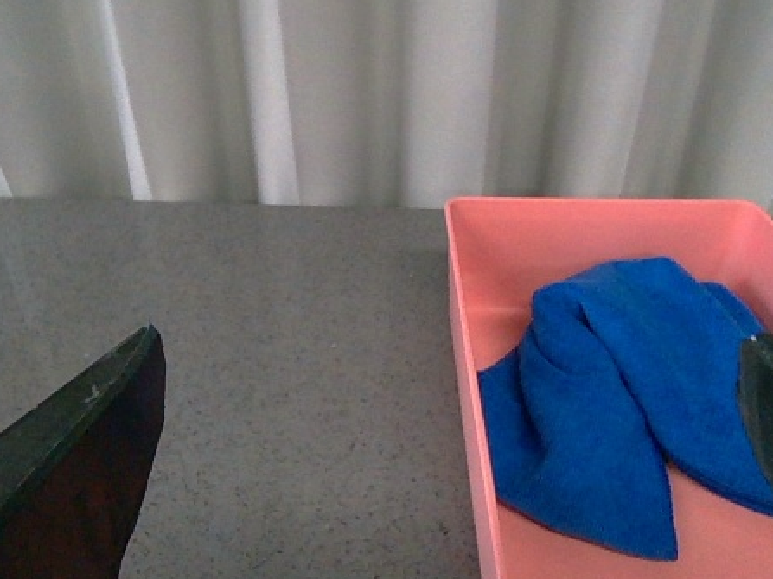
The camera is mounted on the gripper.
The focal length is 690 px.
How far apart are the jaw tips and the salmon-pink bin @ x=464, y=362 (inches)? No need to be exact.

13 inches

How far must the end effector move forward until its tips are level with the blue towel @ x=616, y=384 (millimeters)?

233 millimeters

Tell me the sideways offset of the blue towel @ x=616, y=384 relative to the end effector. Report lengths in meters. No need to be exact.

0.14 meters to the right

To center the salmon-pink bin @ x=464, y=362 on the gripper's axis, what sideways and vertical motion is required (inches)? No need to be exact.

2 inches to the right; 9 inches down

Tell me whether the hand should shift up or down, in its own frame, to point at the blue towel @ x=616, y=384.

down

